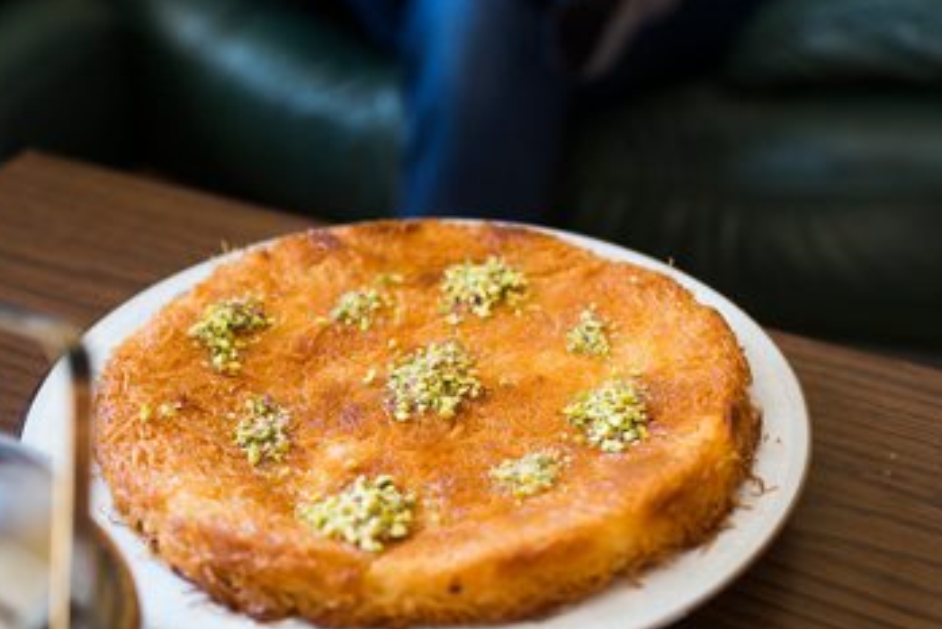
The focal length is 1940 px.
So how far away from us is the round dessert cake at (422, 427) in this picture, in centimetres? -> 74.9 centimetres
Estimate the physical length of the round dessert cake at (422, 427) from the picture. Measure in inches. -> 10.0 inches
